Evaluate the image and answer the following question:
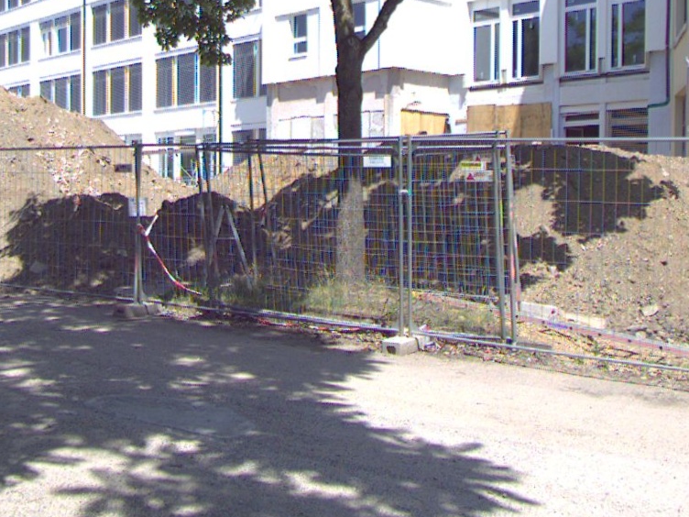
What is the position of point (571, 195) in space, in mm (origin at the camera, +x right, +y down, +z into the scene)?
(3218, -891, 13740)

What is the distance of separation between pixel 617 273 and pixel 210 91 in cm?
3644

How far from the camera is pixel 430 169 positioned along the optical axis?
14568 mm

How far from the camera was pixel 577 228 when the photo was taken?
1315 cm

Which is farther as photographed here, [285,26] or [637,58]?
[285,26]

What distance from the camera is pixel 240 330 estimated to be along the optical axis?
370 inches

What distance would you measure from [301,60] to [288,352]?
97.9 feet

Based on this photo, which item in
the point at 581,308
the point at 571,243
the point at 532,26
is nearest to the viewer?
the point at 581,308

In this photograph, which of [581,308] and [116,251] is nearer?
[581,308]

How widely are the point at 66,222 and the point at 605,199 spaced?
810 cm

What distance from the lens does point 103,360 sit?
7.67 metres

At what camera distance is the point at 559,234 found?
13055 millimetres

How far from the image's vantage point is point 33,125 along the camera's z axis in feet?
75.7

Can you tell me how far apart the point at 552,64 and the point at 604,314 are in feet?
77.6

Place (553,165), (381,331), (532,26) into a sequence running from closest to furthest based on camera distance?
(381,331) → (553,165) → (532,26)

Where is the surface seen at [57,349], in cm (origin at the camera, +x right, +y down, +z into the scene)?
(-260, 81, 796)

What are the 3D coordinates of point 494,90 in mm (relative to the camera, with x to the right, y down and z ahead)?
(5580, -6171, 35421)

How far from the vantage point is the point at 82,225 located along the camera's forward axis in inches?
543

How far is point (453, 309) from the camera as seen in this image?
32.0 feet

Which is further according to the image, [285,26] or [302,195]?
[285,26]

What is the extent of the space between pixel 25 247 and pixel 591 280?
8.26 metres

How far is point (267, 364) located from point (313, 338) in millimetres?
1302

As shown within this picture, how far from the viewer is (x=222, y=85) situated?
45.4 meters
